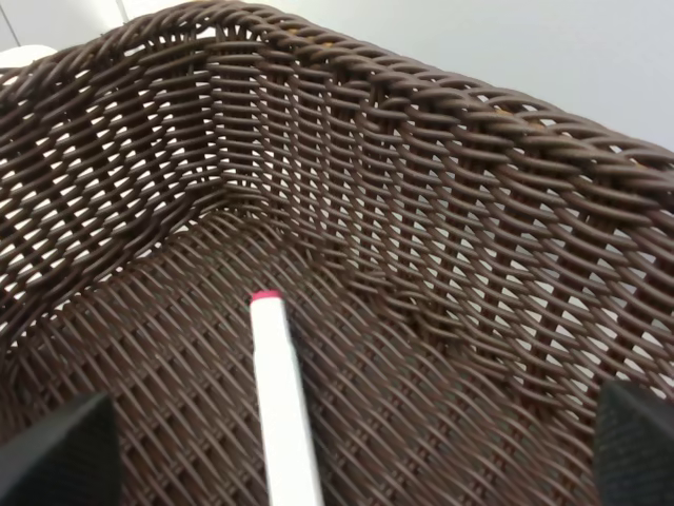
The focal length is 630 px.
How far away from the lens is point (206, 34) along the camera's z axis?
0.292m

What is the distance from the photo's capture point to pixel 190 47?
0.291m

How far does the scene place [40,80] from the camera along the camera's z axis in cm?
24.9

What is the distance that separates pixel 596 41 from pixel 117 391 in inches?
11.24

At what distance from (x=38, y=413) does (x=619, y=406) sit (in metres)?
0.234

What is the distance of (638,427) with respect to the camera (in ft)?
0.337

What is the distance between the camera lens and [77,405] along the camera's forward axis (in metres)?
0.109

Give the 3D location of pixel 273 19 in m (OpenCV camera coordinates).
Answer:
(-0.027, -0.100, 0.269)

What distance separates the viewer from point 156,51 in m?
0.286

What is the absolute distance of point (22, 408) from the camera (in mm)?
267

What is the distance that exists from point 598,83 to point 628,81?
0.049 feet

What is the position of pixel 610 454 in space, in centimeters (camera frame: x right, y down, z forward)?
(4.8, 3.5, 11.3)

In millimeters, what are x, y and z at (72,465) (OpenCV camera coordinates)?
(-42, 33, 101)

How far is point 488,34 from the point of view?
0.371m

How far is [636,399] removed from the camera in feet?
0.346

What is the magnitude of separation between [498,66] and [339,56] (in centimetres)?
16.6
